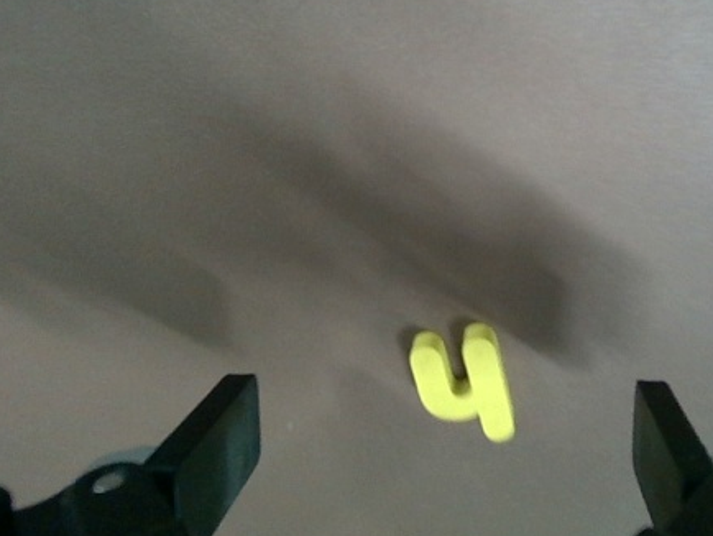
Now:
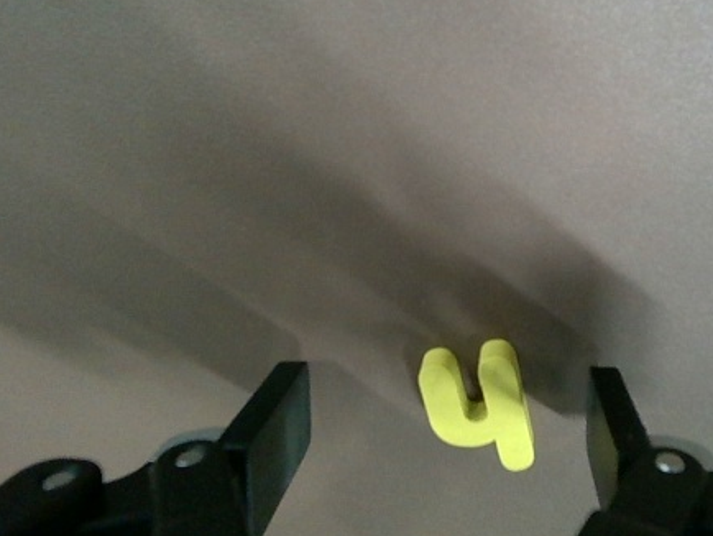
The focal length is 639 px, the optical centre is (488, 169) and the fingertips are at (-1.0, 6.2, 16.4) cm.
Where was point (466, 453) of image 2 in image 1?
[453, 426]
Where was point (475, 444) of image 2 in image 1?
[461, 418]
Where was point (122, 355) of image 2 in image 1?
[109, 327]
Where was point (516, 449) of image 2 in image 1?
[498, 422]
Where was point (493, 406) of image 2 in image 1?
[477, 383]
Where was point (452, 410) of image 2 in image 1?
[440, 387]
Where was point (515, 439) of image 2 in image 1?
[496, 413]
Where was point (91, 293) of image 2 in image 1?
[76, 269]
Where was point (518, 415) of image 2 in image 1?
[499, 390]
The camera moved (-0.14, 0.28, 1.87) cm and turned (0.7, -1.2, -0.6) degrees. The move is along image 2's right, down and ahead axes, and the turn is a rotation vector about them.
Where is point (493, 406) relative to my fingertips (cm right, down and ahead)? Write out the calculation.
In image 1: (477, 383)
Lens distortion: small, but there's too little parallax to triangulate reliably
Depth ≈ 14.4 cm
Right of the camera = (x − centre x) × depth / focal length = (493 − 488) × 14.4 / 639 = 0.1 cm
Down from the camera = (y − centre y) × depth / focal length = (406 − 169) × 14.4 / 639 = 5.3 cm
From the fingertips = (right, down, depth) − fingertips = (0.1, 5.3, 14.4) − (-1.0, 6.2, 16.4) = (1.1, -0.9, -2.0) cm
Would closing now pinch that exact spot? maybe
